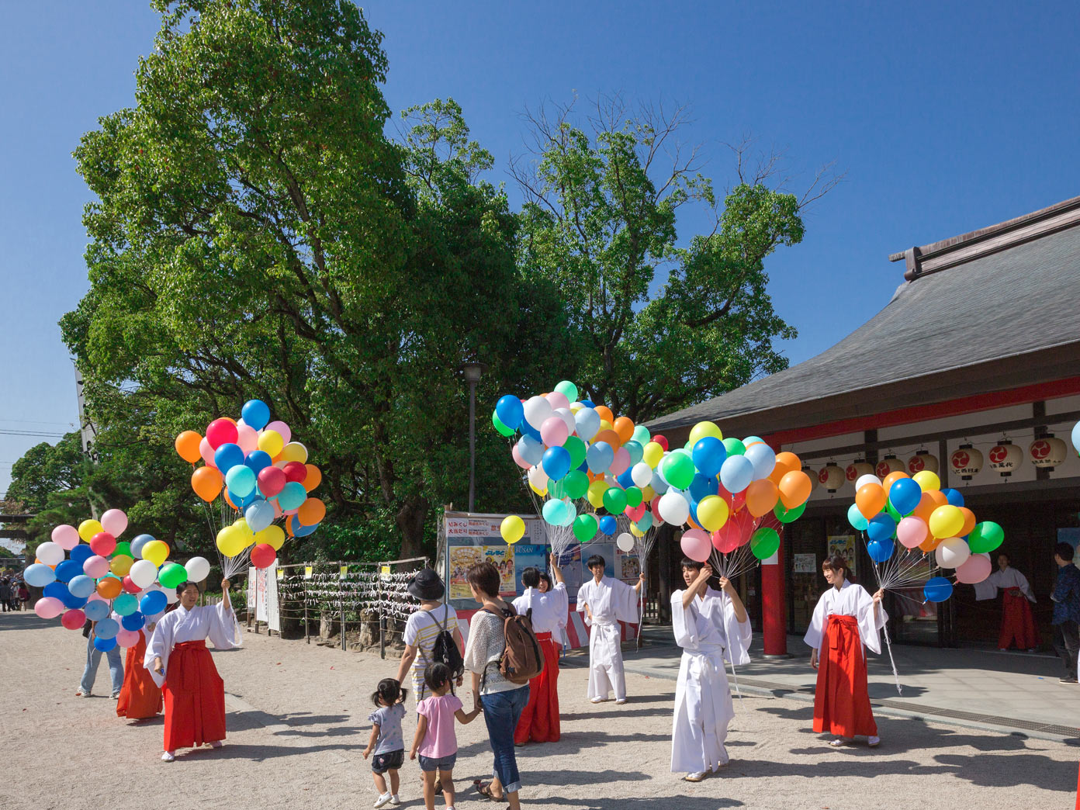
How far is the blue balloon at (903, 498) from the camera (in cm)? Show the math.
Endpoints: (905, 477), (905, 515)
Real size ≈ 27.9 cm
Size in the image = 515 − 477 = 38 px
Focal length ≈ 790 px
Distance from the camera = focal length × real size / size in the image = 790 × 27.9 / 38 = 580.0 cm
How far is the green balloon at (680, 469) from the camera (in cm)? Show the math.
Endpoints: (679, 449), (679, 489)
Real size ≈ 29.7 cm
Size in the image = 489 − 449 = 40 px
Distance from the camera = focal length × real size / size in the image = 790 × 29.7 / 40 = 586.6 cm
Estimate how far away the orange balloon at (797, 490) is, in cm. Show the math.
Endpoints: (793, 469), (793, 508)
Real size ≈ 29.7 cm
Size in the image = 508 − 469 = 39 px
Distance from the camera = focal length × real size / size in the image = 790 × 29.7 / 39 = 601.6 cm
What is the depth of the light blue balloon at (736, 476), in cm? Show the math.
Endpoints: (735, 454), (735, 493)
Real size ≈ 27.6 cm
Size in the image = 493 − 454 = 39 px
Distance from the camera = focal length × real size / size in the image = 790 × 27.6 / 39 = 559.1 cm
